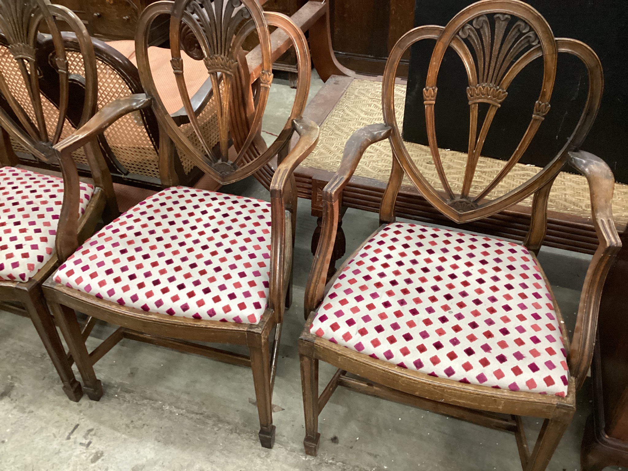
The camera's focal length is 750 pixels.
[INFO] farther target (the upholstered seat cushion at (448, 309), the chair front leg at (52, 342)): chair front leg
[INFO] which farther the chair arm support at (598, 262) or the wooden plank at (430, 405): wooden plank
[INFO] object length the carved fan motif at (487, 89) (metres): 0.42
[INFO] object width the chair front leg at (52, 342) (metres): 0.04
